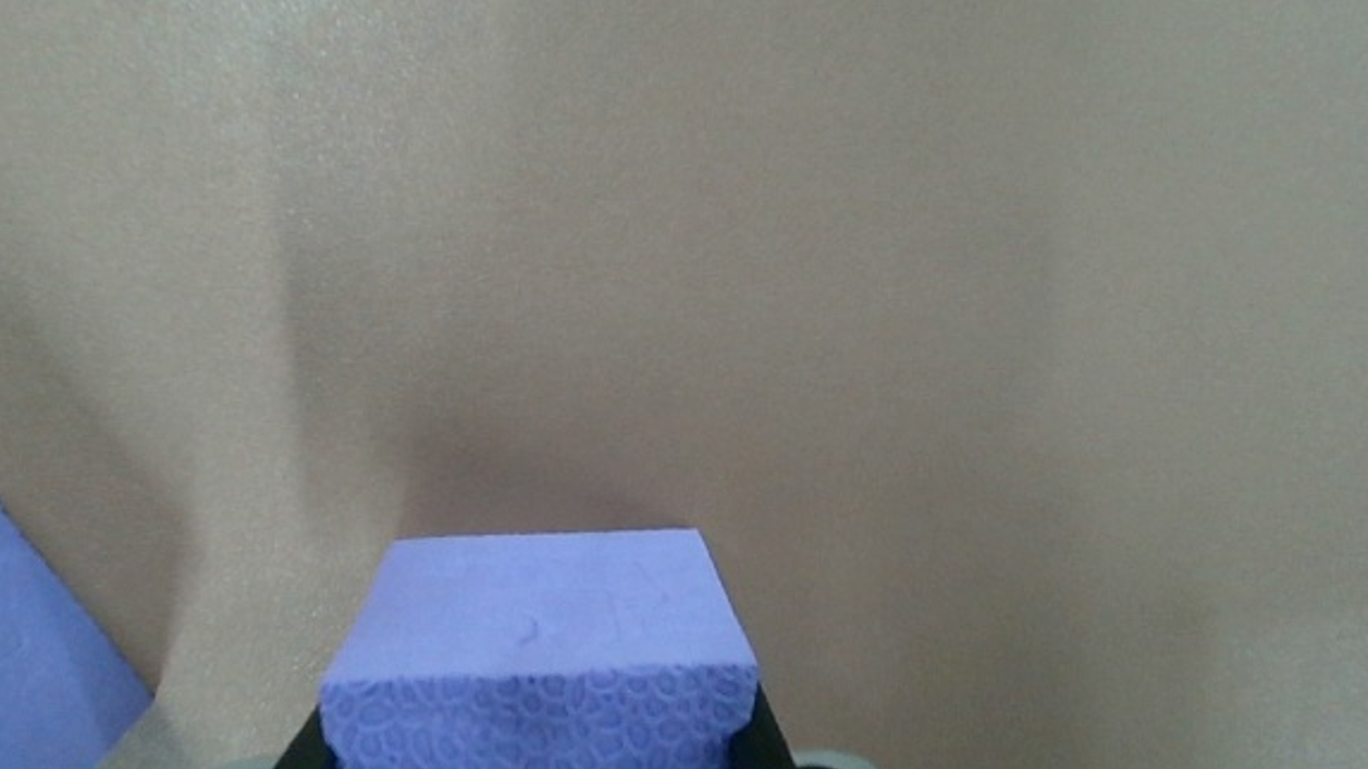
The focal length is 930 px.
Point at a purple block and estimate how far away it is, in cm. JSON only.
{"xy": [538, 698], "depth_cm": 11.9}
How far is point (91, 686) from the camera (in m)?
0.16
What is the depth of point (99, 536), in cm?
17.4
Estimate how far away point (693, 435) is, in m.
0.18
